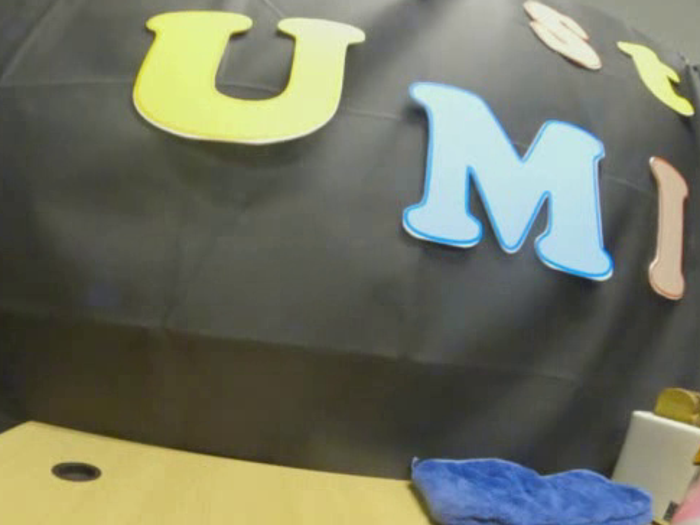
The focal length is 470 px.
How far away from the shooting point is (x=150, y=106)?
0.58 m

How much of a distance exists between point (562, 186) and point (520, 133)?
0.12 m

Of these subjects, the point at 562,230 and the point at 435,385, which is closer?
the point at 435,385

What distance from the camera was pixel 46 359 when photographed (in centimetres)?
51.3

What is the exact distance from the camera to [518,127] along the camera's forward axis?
29.04 inches

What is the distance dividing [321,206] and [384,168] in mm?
121

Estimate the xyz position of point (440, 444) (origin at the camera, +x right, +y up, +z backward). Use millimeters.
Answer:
(141, -287, -608)

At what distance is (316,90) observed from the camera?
25.66 inches

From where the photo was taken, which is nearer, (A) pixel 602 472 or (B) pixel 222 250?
(B) pixel 222 250

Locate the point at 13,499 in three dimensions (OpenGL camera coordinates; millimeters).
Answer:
(-294, -224, -272)

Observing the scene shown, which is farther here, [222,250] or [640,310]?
[640,310]

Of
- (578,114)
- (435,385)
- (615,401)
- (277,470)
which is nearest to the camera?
(277,470)

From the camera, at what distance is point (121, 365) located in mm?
535

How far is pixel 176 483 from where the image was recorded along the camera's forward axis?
422 millimetres

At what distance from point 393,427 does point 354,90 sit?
0.58 m

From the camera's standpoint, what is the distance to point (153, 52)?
60.8cm

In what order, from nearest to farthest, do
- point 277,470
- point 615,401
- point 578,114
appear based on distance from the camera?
point 277,470 → point 615,401 → point 578,114

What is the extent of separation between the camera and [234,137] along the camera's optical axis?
1.985 feet

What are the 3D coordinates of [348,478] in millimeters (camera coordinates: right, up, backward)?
(7, -328, -563)

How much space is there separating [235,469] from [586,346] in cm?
58.0

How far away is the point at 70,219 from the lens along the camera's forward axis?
0.53 m

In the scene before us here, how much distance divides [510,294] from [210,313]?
42.9cm

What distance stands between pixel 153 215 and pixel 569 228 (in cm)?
62.7
